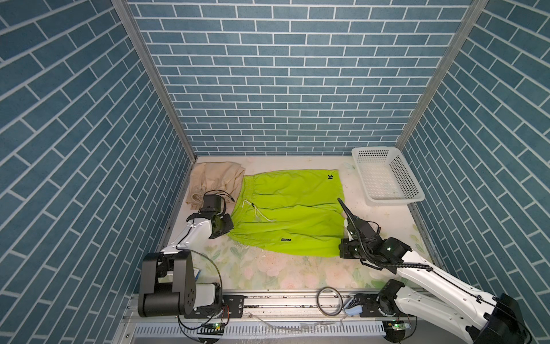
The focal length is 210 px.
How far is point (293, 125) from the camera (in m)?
1.12
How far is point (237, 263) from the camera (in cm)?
85.7
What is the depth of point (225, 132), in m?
1.15
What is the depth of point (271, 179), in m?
1.12
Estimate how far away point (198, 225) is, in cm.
58.9
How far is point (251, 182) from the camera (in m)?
1.09
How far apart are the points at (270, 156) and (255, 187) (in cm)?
26.6
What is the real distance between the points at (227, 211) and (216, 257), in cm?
22.1
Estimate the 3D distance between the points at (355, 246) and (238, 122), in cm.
81.7
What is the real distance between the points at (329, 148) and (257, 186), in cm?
48.9
